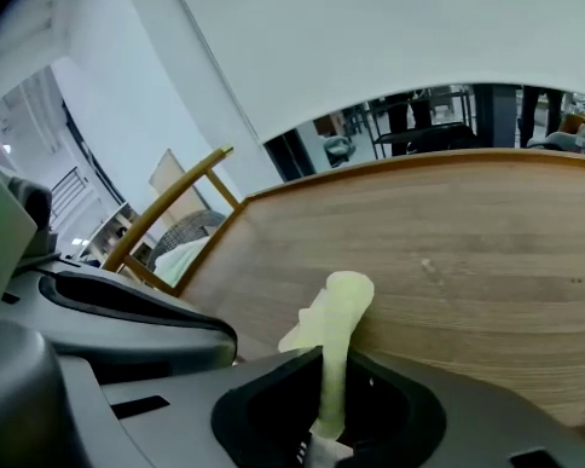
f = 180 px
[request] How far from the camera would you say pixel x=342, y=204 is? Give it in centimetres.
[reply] 22.3
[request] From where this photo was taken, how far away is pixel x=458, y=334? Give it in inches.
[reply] 2.6
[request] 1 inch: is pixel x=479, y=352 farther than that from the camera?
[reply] Yes
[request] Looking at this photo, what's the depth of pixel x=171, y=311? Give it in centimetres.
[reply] 7.5
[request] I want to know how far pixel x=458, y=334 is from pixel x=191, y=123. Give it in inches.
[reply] 33.9
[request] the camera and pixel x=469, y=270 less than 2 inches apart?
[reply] No
